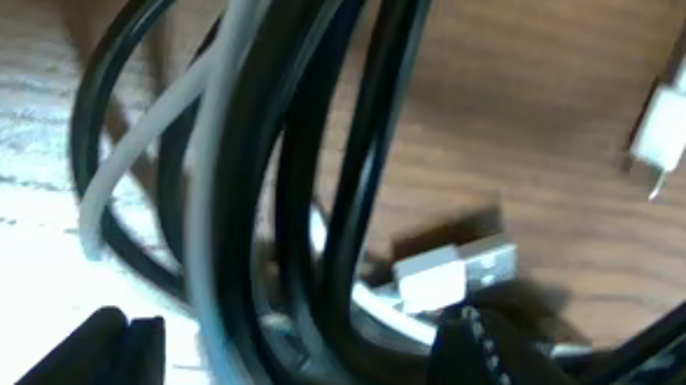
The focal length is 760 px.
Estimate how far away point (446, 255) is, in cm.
16.8
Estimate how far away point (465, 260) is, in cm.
17.0
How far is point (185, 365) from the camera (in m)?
0.16
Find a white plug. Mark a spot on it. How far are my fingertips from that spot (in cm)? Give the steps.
Where the fingertips would meet: at (292, 354), depth ≈ 9.5 cm
White plug: at (668, 131), depth ≈ 17.6 cm
Forward = object depth − fingertip depth = 17.6 − 9.5 = 8.1 cm
Right of the fingertips ≈ 8.7 cm
Down from the fingertips ≈ -2.3 cm
Straight-line distance = √(forward² + right² + down²) = √(8.1² + 8.7² + (-2.3)²) = 12.1 cm
